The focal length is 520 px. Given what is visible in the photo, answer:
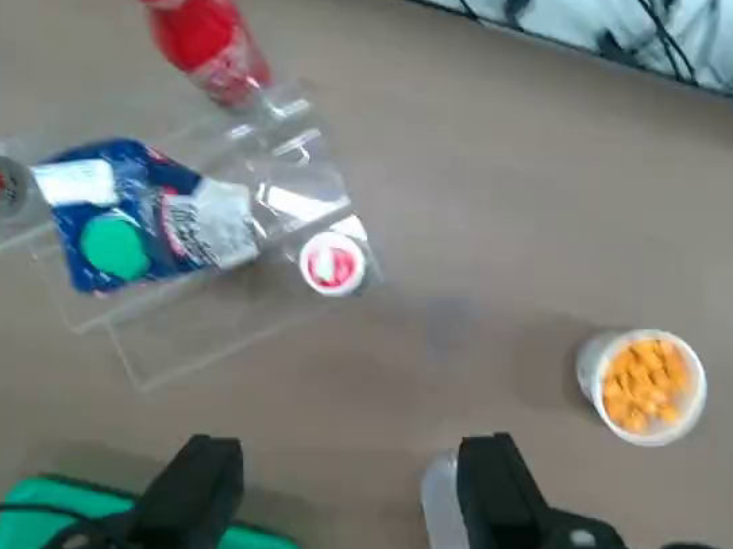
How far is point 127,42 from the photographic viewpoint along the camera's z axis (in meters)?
0.566

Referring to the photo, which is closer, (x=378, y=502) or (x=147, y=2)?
(x=147, y=2)

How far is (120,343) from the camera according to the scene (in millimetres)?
587

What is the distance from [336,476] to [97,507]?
0.867 feet

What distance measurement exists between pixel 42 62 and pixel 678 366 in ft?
2.453

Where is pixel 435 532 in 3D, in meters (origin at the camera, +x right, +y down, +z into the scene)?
(0.066, 0.248, 0.493)

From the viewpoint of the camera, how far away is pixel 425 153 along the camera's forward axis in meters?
0.575

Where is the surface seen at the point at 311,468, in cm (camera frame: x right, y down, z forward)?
(-6.3, 22.3, 59.7)

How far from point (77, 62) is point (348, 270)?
38.0cm

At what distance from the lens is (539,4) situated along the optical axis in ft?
1.834

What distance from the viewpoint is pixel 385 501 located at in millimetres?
600

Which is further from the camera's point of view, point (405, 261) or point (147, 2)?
point (405, 261)

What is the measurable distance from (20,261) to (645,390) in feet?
2.252

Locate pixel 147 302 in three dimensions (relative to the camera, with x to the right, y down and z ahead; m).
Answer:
(-0.241, 0.032, 0.584)

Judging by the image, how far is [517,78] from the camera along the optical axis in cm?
56.9

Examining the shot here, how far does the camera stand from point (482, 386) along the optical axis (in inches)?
23.31

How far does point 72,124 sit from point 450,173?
0.412 m

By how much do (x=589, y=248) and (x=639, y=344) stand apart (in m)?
0.119

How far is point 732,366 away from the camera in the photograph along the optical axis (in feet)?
1.940

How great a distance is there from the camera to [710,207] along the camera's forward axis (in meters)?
0.579
